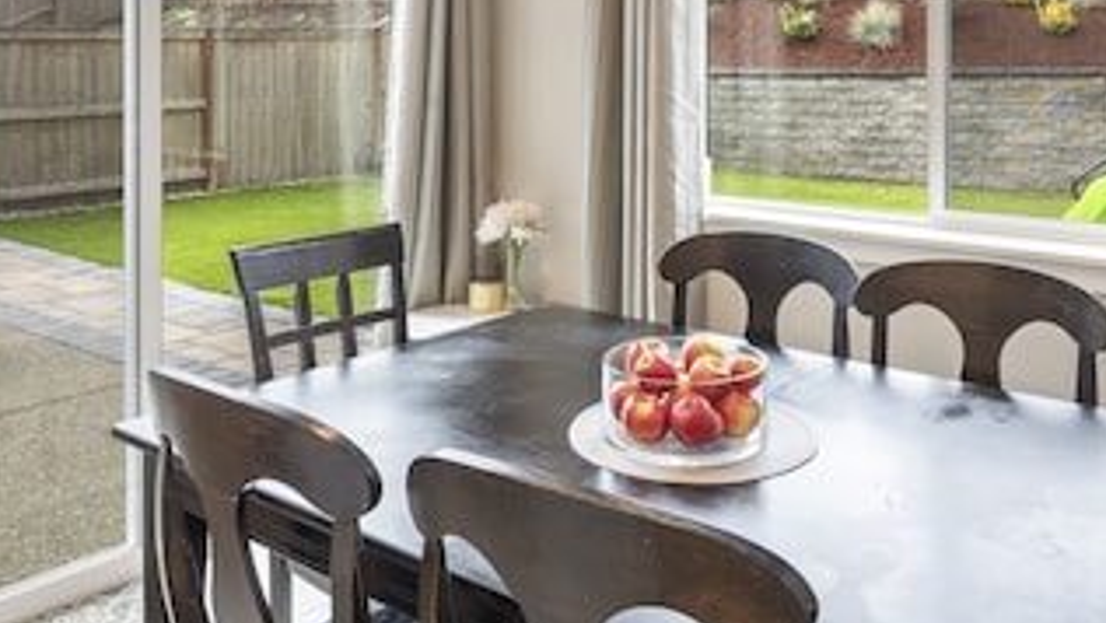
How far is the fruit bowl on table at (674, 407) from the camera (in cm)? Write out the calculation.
Edges: (601, 399), (764, 399)
Real size ≈ 24.9 cm
Size in the image = 764 − 601 = 163 px
Focal length ≈ 1150 px
Depth = focal length × real size / size in the image = 1150 × 24.9 / 163 = 175.7 cm
